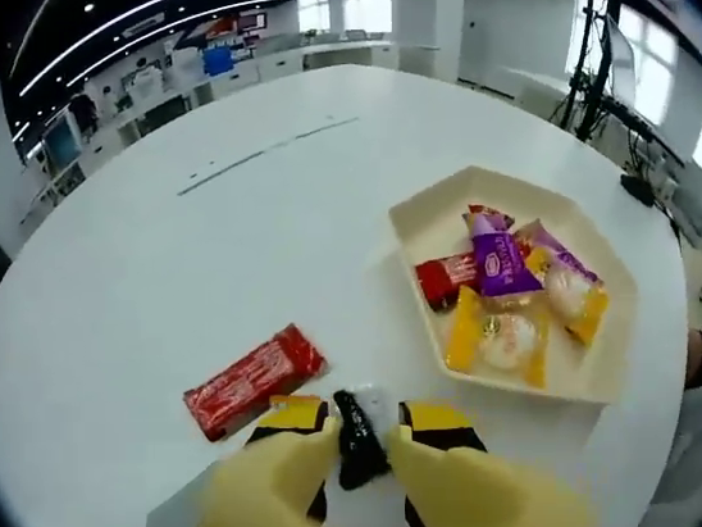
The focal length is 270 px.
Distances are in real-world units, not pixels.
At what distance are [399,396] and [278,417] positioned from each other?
0.233 ft

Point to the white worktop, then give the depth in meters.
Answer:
[197, 264], 0.207 meters

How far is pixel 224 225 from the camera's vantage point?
23.8 centimetres

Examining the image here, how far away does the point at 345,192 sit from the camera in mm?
252

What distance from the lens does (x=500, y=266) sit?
0.143 meters

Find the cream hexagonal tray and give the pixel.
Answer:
(620, 342)

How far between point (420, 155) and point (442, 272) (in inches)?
7.66

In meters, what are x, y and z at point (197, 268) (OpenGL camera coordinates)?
(-0.130, -0.002, -0.204)

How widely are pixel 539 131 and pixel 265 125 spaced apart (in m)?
0.522

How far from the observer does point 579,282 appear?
13.1 centimetres

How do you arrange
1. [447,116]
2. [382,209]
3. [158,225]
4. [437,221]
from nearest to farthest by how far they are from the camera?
[437,221], [382,209], [158,225], [447,116]

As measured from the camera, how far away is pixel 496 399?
0.124 m

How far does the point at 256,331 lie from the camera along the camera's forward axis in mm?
164

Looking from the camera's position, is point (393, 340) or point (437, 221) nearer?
point (393, 340)

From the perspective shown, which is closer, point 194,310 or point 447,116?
point 194,310

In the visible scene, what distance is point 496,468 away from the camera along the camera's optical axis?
0.045 meters

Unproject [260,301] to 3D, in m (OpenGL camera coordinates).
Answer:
(-0.063, -0.026, -0.179)

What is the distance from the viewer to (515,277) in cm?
13.6

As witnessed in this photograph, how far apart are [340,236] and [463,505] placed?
19.3 cm
